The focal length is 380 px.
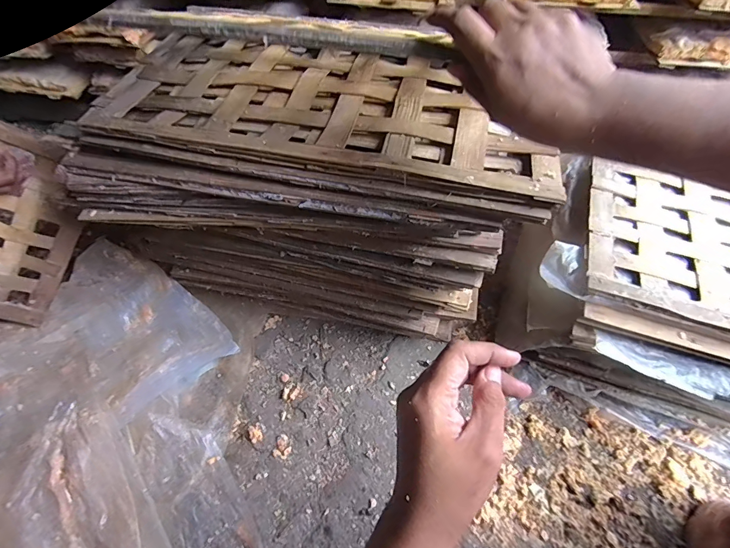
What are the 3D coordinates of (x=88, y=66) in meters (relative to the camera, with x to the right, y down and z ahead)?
(-0.638, -0.478, 0.883)

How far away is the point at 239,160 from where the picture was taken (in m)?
0.428

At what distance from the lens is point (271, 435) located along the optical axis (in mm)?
624

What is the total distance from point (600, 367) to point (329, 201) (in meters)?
0.491

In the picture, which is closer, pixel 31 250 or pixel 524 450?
pixel 524 450

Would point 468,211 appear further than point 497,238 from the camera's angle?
No

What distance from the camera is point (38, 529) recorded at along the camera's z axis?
50.9 cm

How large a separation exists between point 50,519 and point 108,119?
532 mm

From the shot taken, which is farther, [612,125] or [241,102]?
[241,102]

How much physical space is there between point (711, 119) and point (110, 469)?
2.440 feet

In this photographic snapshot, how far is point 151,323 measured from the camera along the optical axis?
0.707 meters

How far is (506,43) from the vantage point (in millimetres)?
260

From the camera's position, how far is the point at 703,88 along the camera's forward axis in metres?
0.233

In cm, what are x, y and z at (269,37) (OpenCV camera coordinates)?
(-8.1, -19.9, 32.2)

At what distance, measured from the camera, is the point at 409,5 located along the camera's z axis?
26.87 inches

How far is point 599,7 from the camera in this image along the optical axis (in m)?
0.654

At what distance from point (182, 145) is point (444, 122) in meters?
0.306

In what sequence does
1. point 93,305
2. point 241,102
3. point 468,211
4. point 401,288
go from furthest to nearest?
point 93,305 → point 401,288 → point 241,102 → point 468,211

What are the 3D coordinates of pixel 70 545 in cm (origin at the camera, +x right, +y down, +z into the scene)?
(-39.3, 36.2, 51.1)

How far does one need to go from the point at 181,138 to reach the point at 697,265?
0.695 meters

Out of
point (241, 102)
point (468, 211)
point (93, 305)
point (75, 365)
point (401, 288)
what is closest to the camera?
point (468, 211)

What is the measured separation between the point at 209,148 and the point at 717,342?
0.664 meters

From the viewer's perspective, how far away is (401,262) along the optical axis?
51.6 centimetres
